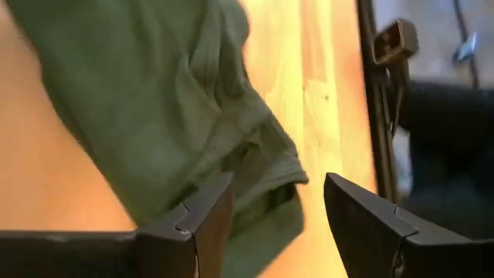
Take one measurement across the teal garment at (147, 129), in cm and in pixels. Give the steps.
True size: about 16.3 cm
Edge pixels: (90, 156), (249, 84)
Size in pixels = sqrt((249 - 90)^2 + (156 - 84)^2) = 175 px
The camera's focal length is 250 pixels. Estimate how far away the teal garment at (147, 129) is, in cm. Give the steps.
Depth = focal length * true size / size in pixels = 250 * 16.3 / 175 = 23.3 cm
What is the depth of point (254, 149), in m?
0.25
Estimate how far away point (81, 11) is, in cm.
22.3
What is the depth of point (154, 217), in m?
0.21
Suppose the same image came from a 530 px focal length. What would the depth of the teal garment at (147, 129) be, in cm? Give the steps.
Depth = focal length * true size / size in pixels = 530 * 16.3 / 175 = 49.4 cm
